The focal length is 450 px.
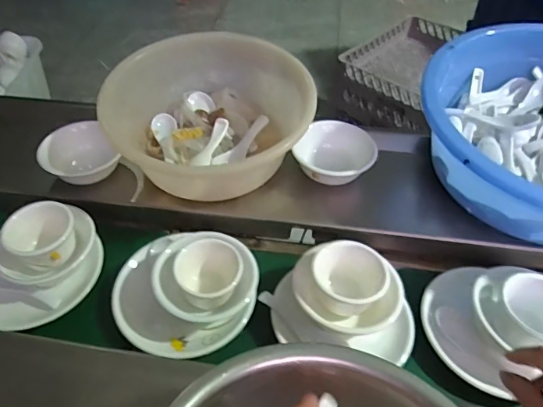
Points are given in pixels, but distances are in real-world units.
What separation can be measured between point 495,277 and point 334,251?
17.2 cm

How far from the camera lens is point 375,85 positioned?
1.50m

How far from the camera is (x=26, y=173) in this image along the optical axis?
0.79 meters

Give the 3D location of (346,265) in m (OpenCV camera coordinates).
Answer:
(0.085, 0.070, 0.514)

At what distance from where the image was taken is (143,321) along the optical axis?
487mm

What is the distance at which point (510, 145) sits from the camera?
22.34 inches

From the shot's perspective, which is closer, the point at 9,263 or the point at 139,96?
the point at 9,263

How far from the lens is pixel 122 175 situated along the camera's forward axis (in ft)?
2.00

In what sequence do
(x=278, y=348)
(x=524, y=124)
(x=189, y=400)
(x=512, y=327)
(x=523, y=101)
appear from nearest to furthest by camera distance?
(x=189, y=400), (x=278, y=348), (x=512, y=327), (x=524, y=124), (x=523, y=101)

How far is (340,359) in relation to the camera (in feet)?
1.16

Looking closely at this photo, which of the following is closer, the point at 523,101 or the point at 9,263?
the point at 9,263

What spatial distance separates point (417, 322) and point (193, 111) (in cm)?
41.0

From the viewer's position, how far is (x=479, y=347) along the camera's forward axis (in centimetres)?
46.9

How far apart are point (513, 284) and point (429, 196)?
8.28 inches

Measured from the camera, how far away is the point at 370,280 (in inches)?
20.17

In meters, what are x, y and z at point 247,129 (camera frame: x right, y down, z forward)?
(-0.035, -0.106, 0.640)

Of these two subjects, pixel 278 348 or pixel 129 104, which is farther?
pixel 129 104

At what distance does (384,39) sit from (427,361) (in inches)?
59.63

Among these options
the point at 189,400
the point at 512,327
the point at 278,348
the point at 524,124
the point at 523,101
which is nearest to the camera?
the point at 189,400

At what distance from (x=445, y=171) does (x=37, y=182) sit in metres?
0.69

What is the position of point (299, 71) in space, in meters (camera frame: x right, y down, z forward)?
(0.035, -0.168, 0.569)

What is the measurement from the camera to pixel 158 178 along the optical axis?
573mm

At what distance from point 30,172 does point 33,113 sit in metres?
0.11
